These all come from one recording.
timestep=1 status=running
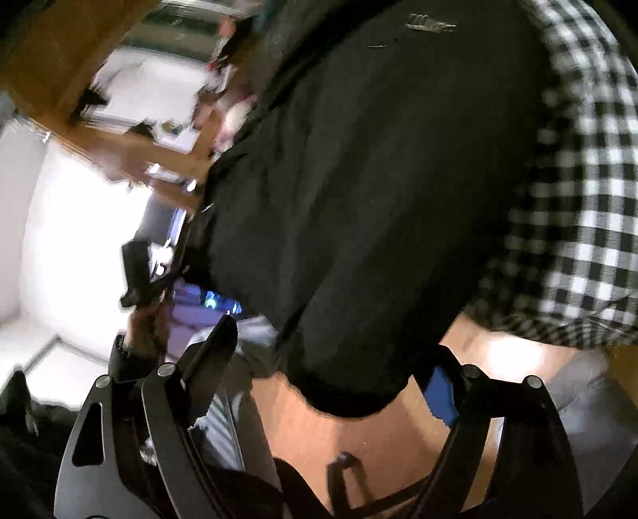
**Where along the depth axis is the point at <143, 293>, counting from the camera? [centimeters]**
34.3cm.

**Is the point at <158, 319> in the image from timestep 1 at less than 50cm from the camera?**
Yes.

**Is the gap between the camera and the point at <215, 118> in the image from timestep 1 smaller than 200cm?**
Yes.

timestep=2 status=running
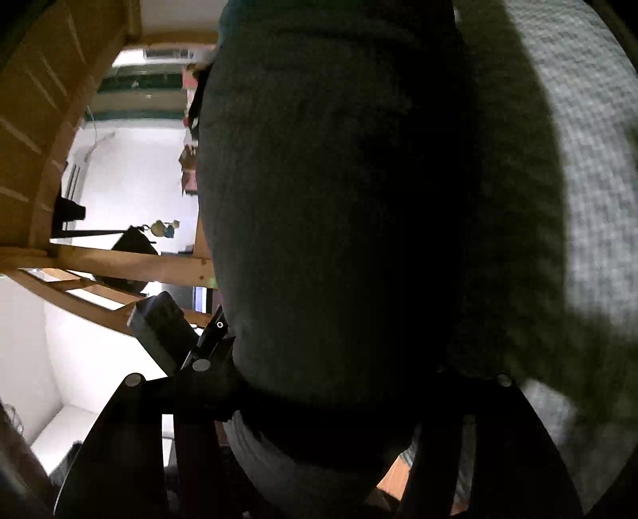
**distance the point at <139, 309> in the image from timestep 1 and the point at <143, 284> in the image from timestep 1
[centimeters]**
4.6cm.

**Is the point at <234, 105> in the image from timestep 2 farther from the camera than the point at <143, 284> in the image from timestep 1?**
No.

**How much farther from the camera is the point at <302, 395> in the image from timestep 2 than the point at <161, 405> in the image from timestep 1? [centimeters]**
2.2cm.

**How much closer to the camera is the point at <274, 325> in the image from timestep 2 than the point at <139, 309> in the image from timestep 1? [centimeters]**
26.1cm.

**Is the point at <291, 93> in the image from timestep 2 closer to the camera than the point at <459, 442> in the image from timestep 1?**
No.

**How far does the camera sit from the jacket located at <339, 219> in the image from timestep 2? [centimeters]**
7.2cm.

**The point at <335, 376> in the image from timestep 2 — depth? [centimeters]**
7.7cm.

